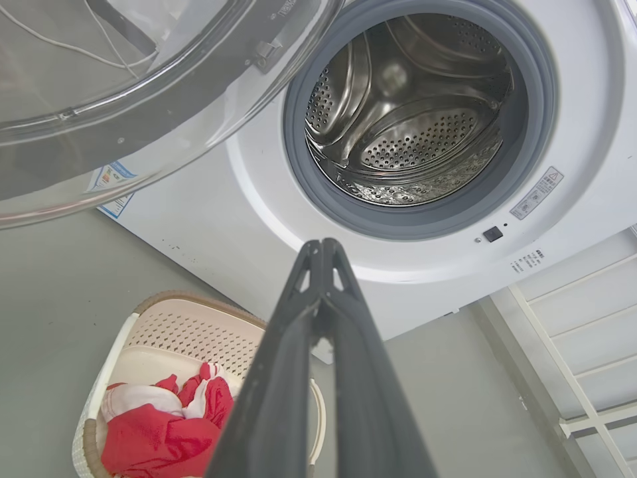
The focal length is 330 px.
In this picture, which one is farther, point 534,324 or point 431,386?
point 534,324

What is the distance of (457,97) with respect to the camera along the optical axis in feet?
2.323

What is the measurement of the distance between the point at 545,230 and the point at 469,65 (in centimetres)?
40.0

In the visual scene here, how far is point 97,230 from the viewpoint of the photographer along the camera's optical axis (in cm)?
56.7

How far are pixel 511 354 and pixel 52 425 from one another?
190.6 centimetres

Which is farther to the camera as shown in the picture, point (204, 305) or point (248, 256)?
point (248, 256)

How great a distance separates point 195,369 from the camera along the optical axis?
550mm

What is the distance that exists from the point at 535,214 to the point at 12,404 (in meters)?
0.723

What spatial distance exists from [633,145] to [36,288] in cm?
81.1

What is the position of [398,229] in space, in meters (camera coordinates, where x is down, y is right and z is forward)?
(-0.015, 0.126, 0.517)

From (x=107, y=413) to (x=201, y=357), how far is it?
16.4 centimetres

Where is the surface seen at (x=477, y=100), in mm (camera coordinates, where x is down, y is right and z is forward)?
(-306, 350, 697)

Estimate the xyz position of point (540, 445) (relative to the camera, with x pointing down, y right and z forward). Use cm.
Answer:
(90.9, 97.1, 138.4)

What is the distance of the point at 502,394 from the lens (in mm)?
1391

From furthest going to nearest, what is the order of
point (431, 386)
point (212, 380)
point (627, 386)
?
point (627, 386)
point (431, 386)
point (212, 380)

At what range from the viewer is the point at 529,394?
1.620m

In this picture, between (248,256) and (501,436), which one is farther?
(501,436)

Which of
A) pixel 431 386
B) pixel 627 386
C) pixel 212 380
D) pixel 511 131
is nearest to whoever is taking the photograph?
pixel 511 131

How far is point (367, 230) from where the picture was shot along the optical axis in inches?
20.66

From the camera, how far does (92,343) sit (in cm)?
47.5

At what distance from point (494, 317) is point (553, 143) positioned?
5.418 feet

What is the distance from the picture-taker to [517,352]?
69.18 inches

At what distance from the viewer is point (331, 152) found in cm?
84.6
